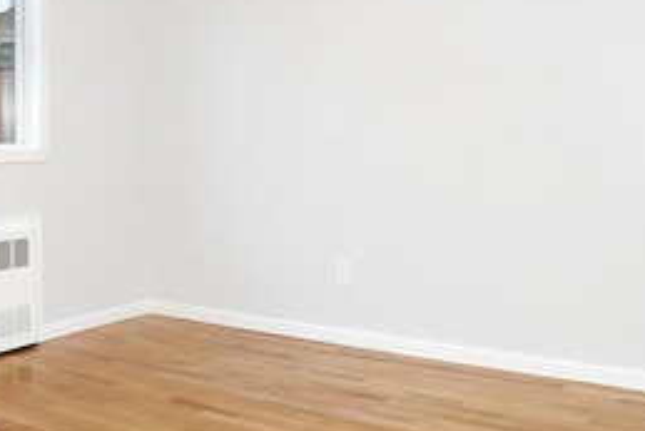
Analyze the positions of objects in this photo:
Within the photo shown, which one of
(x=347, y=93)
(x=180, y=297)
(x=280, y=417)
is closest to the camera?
(x=280, y=417)

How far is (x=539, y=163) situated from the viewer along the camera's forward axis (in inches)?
143

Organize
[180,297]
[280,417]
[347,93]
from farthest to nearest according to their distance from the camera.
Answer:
[180,297] > [347,93] > [280,417]

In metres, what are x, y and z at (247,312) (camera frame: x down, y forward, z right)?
(0.56, 4.71, -0.44)

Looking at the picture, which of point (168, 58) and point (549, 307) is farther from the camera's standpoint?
point (168, 58)

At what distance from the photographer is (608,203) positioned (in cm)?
348

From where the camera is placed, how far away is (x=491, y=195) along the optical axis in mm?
3773

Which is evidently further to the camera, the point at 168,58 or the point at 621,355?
the point at 168,58

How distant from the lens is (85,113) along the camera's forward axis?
464 centimetres

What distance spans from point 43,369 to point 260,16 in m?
2.24

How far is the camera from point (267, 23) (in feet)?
14.7

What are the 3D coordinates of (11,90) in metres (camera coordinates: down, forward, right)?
(-0.72, 4.40, -1.77)

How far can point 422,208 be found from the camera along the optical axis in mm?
4001

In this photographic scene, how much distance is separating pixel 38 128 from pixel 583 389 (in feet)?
10.3

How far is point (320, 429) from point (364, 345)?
118 centimetres

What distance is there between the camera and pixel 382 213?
13.6ft

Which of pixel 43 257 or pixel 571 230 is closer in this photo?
pixel 571 230

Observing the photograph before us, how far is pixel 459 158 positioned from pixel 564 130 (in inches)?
20.9

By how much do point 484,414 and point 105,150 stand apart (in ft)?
9.13

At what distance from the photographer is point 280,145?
176 inches

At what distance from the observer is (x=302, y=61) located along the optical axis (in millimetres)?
4344

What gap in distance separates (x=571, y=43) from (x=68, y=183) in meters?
2.89

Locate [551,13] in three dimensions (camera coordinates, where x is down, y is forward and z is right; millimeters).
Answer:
(-937, 3535, 1059)
